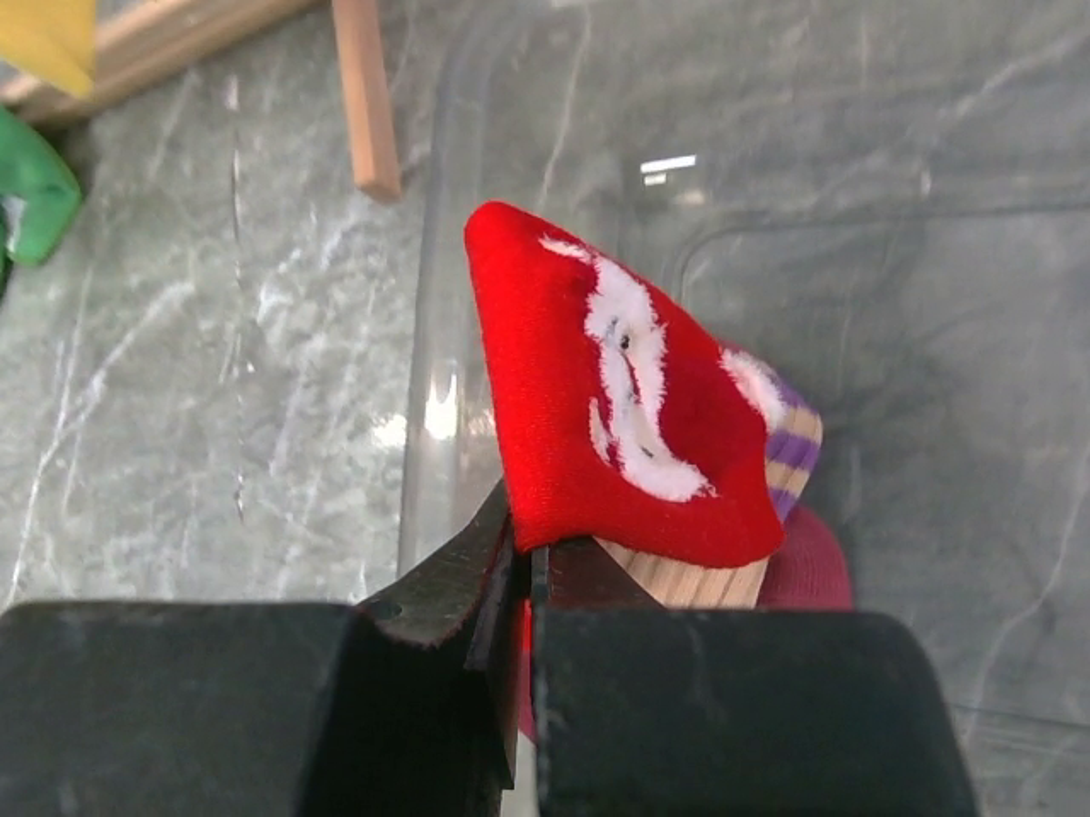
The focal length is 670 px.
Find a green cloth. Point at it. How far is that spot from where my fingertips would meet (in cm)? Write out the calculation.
Where the fingertips would meet: pixel (533, 488), depth ≈ 14.9 cm
Green cloth: pixel (40, 188), depth ≈ 41.8 cm
Ahead = object depth - fingertip depth = 41.8 - 14.9 = 26.9 cm
Right of the fingertips ≈ -32.1 cm
Down from the fingertips ≈ -15.5 cm
Straight-line distance = √(ahead² + right² + down²) = √(26.9² + (-32.1)² + (-15.5)²) = 44.7 cm
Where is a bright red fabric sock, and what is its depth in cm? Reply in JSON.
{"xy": [634, 424], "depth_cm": 12.9}
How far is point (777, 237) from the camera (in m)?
0.268
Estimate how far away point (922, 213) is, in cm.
25.0
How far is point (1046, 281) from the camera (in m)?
0.234
